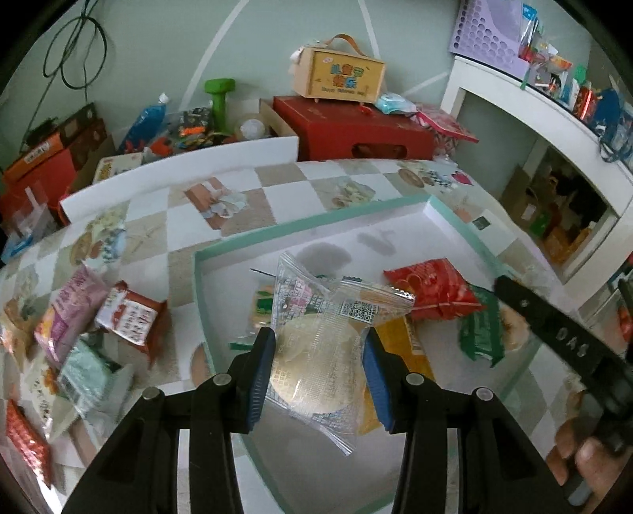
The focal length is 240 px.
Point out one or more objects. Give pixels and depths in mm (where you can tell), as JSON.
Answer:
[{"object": "pink packet", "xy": [65, 310]}, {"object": "red-and-white packet", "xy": [130, 314], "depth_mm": 149}, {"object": "red packet", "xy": [429, 290]}, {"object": "green dumbbell", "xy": [219, 99], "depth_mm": 416}, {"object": "yellow packet", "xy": [397, 336], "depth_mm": 147}, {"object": "round pale cake", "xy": [322, 358], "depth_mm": 105}]

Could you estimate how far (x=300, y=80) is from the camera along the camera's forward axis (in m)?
0.443

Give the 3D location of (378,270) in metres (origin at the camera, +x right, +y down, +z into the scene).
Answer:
(0.060, -0.001, 0.229)

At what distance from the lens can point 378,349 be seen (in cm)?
9.4

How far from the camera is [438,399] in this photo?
2.46 inches

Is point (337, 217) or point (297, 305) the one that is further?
point (337, 217)

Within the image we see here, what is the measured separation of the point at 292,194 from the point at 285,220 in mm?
46

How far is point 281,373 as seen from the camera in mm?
111

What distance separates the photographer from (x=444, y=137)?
54.2cm

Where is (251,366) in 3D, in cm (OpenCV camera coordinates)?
(-2.4, 3.5, 8.3)

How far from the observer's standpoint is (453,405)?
0.063 metres

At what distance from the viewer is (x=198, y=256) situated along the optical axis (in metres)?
0.188

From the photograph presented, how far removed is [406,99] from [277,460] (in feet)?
2.396

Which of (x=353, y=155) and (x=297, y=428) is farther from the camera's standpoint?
(x=353, y=155)

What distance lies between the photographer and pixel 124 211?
235 mm

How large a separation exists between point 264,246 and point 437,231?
0.694 ft

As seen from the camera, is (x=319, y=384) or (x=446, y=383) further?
(x=446, y=383)

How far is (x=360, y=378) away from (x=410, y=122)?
0.614 m
